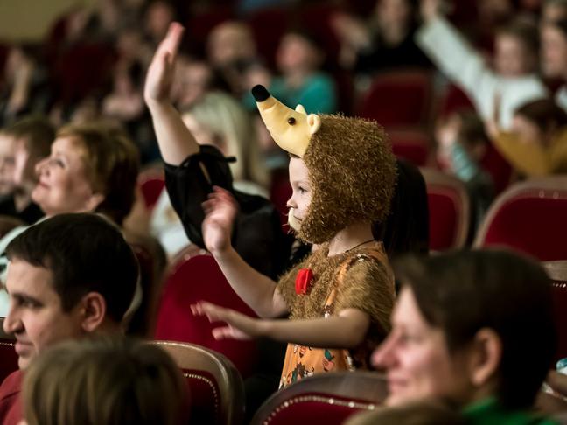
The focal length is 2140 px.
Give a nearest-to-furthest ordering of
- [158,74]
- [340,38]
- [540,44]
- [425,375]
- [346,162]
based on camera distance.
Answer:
[425,375], [346,162], [158,74], [540,44], [340,38]

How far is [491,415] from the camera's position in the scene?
247 centimetres

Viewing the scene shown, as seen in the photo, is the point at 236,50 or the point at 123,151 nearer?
the point at 123,151

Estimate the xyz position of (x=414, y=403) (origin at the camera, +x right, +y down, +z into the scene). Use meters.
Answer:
(0.14, 0.21, 2.34)

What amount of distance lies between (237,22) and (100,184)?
6.94 metres

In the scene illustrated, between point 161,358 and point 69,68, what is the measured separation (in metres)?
10.4

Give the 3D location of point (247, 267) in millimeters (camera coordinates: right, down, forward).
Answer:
(-67, 101, 3952)

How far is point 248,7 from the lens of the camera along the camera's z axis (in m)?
13.6

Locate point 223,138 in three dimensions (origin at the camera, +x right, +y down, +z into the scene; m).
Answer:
(-0.19, -0.23, 6.77)

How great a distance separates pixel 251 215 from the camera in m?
4.76

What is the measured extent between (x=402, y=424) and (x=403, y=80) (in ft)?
28.0

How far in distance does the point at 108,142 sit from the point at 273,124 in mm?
1571

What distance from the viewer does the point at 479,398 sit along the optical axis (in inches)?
99.2

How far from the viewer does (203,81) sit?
932 cm

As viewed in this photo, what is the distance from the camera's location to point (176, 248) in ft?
22.0

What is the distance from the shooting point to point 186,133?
15.7 ft

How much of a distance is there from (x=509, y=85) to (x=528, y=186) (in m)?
4.34

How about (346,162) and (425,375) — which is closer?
(425,375)

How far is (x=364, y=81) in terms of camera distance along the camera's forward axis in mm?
11601

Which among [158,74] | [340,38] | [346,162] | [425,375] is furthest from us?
[340,38]

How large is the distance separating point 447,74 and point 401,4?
66 centimetres

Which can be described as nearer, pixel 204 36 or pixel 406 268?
pixel 406 268

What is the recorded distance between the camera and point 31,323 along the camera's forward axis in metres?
3.53
